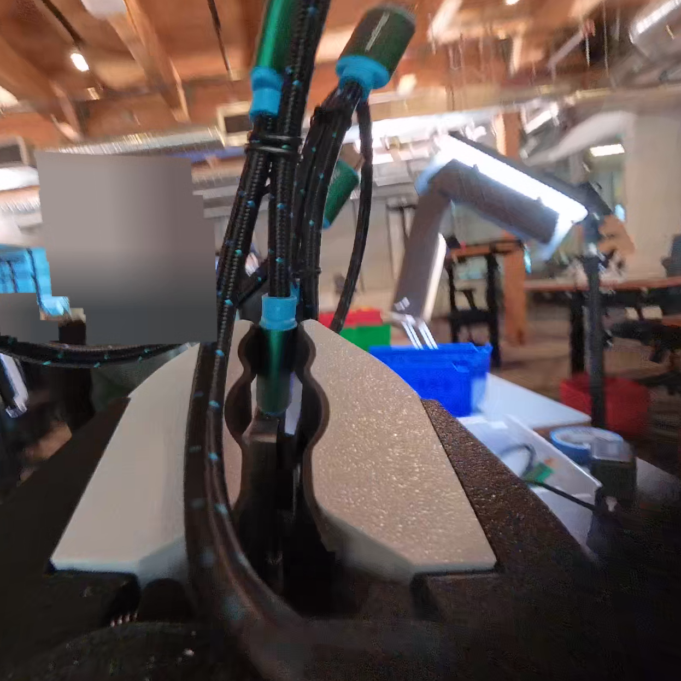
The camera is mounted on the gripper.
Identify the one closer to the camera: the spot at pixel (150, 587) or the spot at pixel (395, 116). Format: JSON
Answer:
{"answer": "spot at pixel (150, 587)"}
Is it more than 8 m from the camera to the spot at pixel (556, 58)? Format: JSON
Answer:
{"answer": false}
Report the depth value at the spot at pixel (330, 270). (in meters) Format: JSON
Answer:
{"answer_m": 3.65}
